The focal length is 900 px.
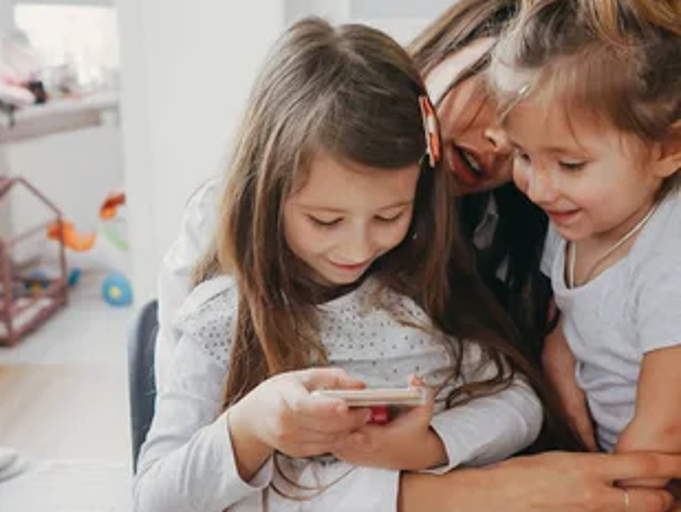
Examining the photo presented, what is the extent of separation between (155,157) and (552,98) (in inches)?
99.3

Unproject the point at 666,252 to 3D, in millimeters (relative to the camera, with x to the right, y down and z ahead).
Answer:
(352, -3, 948)

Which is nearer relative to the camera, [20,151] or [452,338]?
[452,338]

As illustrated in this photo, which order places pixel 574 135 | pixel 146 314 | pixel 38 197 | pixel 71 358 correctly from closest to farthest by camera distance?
1. pixel 574 135
2. pixel 146 314
3. pixel 71 358
4. pixel 38 197

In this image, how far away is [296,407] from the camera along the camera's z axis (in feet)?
2.54

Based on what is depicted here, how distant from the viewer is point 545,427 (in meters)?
1.06

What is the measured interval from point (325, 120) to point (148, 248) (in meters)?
2.50

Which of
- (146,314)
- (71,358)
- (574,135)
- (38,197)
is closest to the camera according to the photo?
(574,135)

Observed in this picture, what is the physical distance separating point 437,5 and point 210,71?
861 millimetres

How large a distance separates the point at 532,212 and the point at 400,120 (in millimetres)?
311

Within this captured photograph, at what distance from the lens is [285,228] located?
0.95m

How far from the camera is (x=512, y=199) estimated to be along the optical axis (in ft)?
3.77

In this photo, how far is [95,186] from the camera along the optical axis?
183 inches

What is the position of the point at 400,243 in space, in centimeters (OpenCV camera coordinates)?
(7, -1, 101)

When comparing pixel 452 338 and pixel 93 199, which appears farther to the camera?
pixel 93 199

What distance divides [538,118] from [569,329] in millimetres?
282

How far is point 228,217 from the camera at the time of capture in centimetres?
95

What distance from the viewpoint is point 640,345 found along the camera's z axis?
0.97 m

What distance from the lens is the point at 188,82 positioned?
3.17 m

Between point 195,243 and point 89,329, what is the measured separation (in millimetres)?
2797

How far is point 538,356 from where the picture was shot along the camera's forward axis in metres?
1.11

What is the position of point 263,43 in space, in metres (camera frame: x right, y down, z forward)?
(-0.27, -0.74, 3.13)

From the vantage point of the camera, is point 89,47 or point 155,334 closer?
point 155,334
